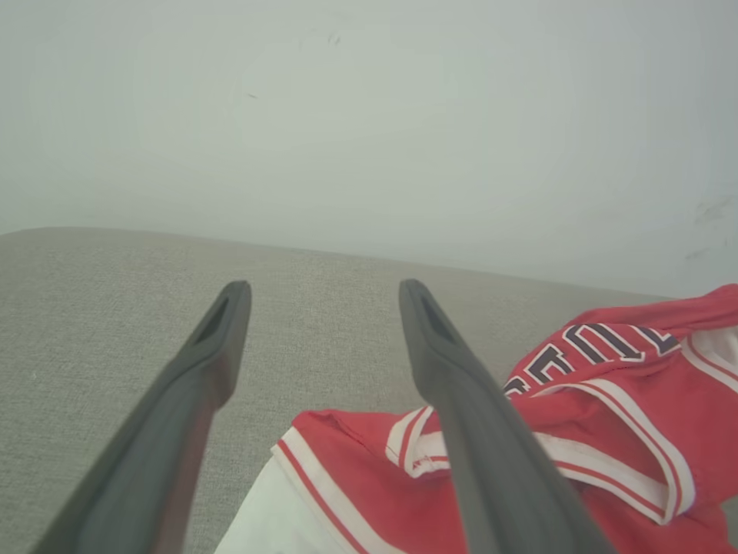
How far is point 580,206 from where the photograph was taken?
0.688 metres

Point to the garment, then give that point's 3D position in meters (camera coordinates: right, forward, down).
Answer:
(616, 415), at (0.145, 0.230, 0.081)

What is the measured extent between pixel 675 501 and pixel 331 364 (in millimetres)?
225

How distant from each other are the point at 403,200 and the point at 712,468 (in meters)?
0.508

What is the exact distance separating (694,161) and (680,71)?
0.161 m

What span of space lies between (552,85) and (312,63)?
1.206ft

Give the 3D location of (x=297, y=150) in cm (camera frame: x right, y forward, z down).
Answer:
(-11.6, 58.6, -20.2)

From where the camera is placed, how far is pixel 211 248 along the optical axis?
447mm

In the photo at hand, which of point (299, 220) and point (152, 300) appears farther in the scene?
point (299, 220)

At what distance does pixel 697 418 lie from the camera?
23.7cm

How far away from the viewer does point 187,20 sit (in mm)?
485

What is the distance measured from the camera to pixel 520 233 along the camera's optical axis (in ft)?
2.304

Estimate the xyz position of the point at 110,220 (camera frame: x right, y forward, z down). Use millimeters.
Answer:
(-448, 607, -98)

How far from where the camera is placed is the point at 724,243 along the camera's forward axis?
0.759m

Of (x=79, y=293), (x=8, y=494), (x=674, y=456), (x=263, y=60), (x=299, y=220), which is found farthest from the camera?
(x=299, y=220)

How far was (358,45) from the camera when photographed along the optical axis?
1.723ft

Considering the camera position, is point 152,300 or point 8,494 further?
point 152,300

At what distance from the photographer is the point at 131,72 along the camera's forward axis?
506mm
